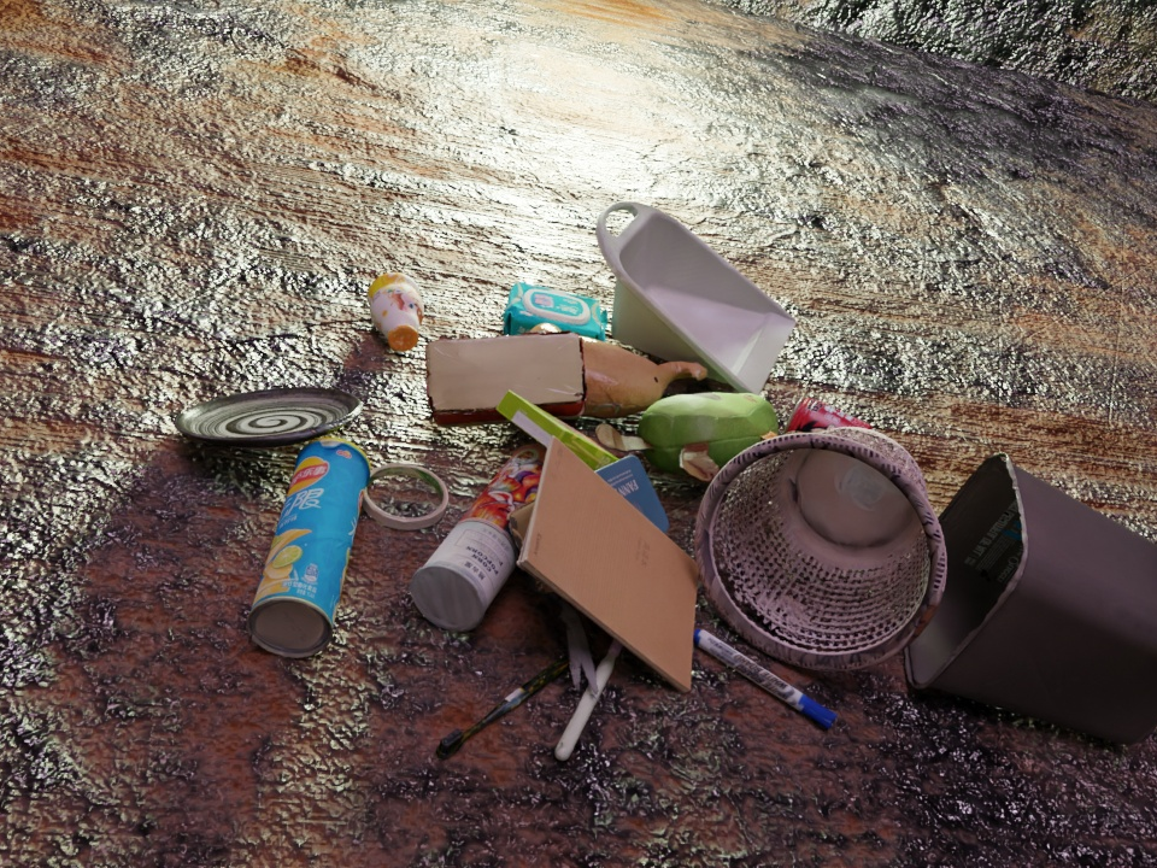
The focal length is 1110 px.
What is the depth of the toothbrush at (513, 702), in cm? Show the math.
Edges: (435, 755), (570, 657)
Actual size parallel to the image plane ~ 13.9 cm
Apparent size = sqrt((570 - 435)**2 + (755 - 657)**2) = 167 px
Depth = focal length * actual size / apparent size = 1110 * 13.9 / 167 = 92.4 cm
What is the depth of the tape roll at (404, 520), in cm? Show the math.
Edges: (362, 496), (449, 496)
Actual size parallel to the image plane ~ 8.6 cm
Apparent size = 449 - 362 = 87 px
Depth = focal length * actual size / apparent size = 1110 * 8.6 / 87 = 109.7 cm
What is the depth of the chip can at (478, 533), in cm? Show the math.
Edges: (542, 450), (415, 606)
Actual size parallel to the image plane ~ 18.9 cm
Apparent size = sqrt((542 - 415)**2 + (606 - 450)**2) = 201 px
Depth = focal length * actual size / apparent size = 1110 * 18.9 / 201 = 104.4 cm
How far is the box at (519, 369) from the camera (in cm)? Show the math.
Edges: (426, 383), (583, 374)
Actual size parallel to the image plane ~ 16.7 cm
Apparent size = sqrt((583 - 426)**2 + (383 - 374)**2) = 157 px
Depth = focal length * actual size / apparent size = 1110 * 16.7 / 157 = 118.1 cm
